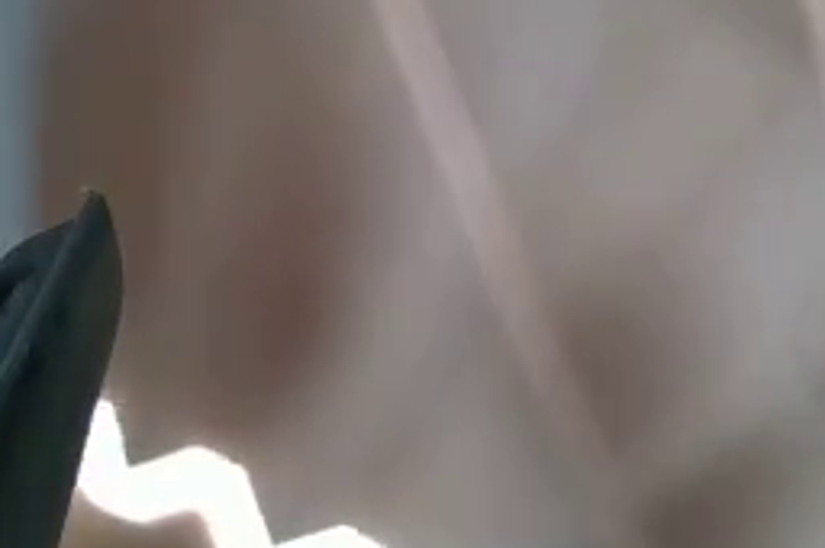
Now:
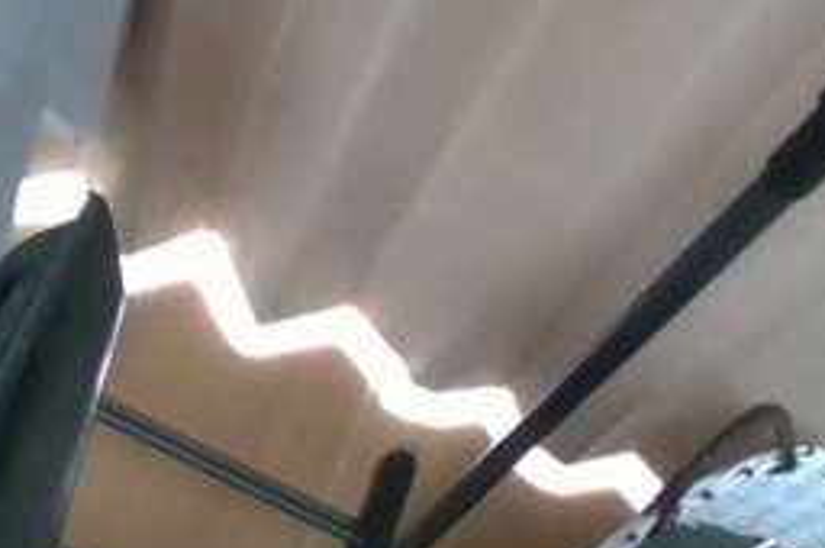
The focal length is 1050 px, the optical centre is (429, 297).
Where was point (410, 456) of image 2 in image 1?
out of view
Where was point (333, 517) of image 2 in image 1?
out of view
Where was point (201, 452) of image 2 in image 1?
out of view
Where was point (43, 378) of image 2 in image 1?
on the gripper
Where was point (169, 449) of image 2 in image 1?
out of view
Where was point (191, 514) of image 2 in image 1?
out of view
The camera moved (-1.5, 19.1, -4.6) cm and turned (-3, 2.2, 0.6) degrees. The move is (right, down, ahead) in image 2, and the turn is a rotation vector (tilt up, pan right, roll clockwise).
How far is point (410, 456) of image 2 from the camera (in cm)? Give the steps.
Same point in image 1: out of view, so can't triangulate
Depth by eye ≈ 111.6 cm
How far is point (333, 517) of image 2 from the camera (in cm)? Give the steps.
Same point in image 1: out of view, so can't triangulate
Depth by eye ≈ 105.3 cm
